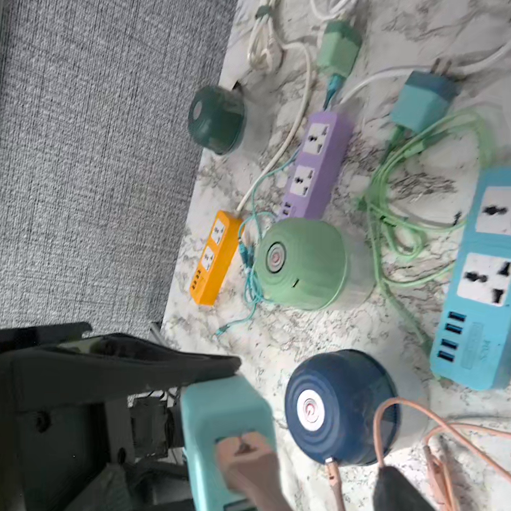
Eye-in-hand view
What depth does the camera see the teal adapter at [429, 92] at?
Maybe 33.4 centimetres.
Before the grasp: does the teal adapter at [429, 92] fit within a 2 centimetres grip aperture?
No.
